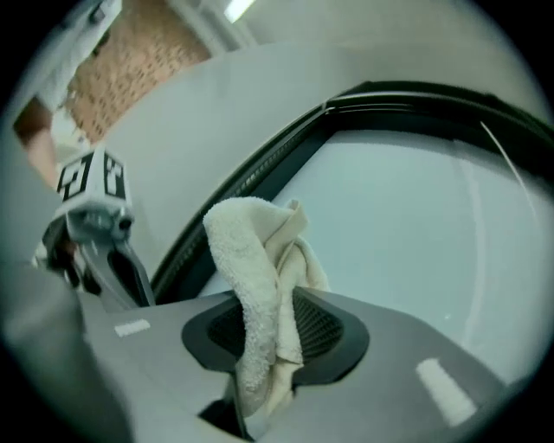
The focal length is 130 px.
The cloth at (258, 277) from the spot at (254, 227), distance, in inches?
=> Around 1.5 inches
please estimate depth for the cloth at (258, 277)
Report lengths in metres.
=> Around 0.083 metres
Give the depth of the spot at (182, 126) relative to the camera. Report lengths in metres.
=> Around 0.220 metres
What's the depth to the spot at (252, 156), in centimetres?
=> Around 34.3 centimetres
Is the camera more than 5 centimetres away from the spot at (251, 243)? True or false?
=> True
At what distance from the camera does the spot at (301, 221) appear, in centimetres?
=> Around 11.1 centimetres
